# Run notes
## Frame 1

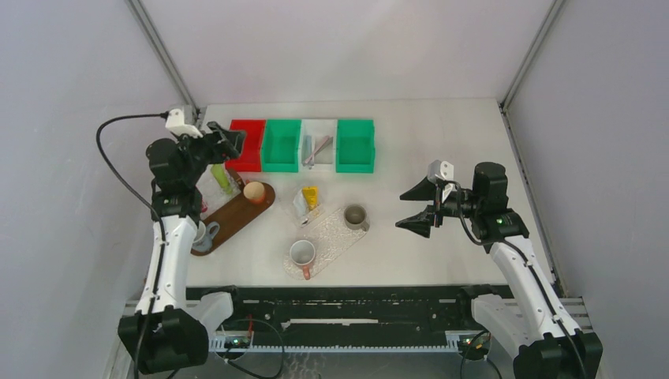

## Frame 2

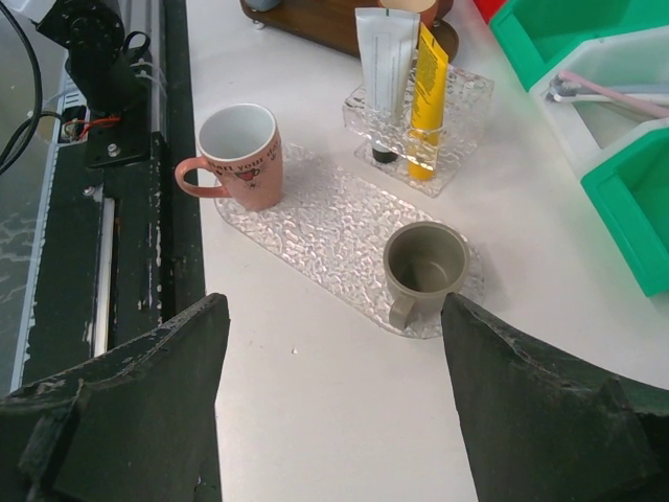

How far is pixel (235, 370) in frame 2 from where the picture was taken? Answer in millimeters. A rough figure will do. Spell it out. Three hundred seventy-five millimetres
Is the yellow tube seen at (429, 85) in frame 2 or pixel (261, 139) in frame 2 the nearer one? The yellow tube seen at (429, 85) in frame 2
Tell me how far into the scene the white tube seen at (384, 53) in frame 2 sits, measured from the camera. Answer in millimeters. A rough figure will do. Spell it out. Three hundred sixty-one millimetres
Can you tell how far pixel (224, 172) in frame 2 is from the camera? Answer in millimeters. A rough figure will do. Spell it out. Three hundred eighty-one millimetres
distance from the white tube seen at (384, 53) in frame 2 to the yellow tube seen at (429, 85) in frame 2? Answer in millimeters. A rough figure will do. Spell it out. Forty-five millimetres
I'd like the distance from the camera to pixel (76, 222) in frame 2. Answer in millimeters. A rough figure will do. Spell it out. Four hundred sixty millimetres
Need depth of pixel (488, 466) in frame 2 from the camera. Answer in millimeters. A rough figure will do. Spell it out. One hundred four millimetres
